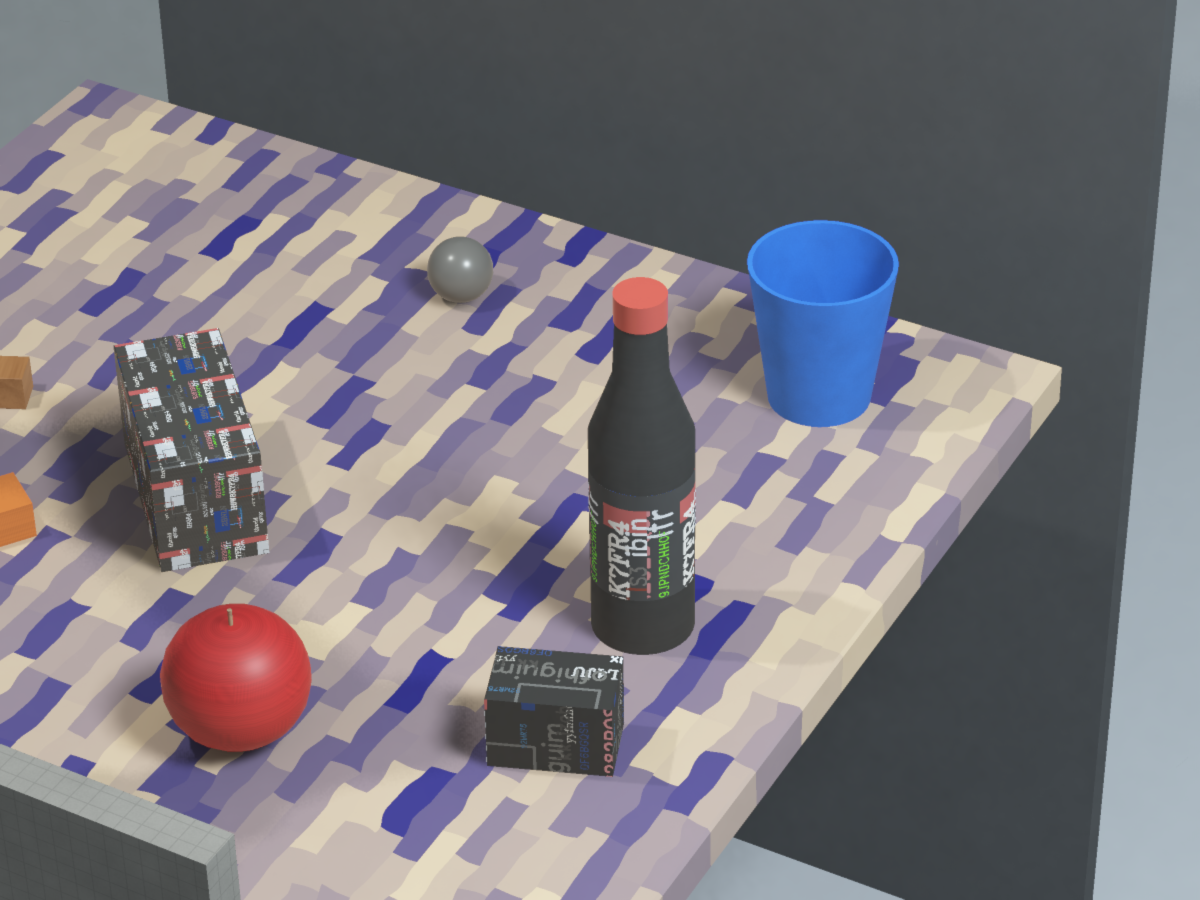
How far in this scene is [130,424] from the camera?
7.197 feet

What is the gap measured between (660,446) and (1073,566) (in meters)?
0.615

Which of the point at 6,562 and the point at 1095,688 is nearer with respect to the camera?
the point at 6,562

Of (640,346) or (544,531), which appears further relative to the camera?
(544,531)

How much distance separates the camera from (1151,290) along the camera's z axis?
11.346 ft

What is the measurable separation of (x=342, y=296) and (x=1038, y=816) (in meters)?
0.686

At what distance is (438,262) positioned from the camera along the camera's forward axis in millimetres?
2355

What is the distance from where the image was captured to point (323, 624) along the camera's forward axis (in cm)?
212.4

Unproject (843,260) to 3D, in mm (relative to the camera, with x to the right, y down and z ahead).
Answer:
(151, -117, 2275)

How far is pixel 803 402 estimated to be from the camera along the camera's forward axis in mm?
2255

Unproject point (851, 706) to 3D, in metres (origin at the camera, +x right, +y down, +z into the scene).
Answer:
(0.187, 0.190, 2.730)

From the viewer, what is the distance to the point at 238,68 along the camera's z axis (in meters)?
2.679

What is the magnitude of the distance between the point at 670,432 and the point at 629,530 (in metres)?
0.066

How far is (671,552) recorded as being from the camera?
2059mm

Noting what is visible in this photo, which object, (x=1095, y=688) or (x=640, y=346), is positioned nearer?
(x=640, y=346)

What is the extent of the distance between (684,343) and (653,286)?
0.355 meters

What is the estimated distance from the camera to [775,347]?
88.06 inches
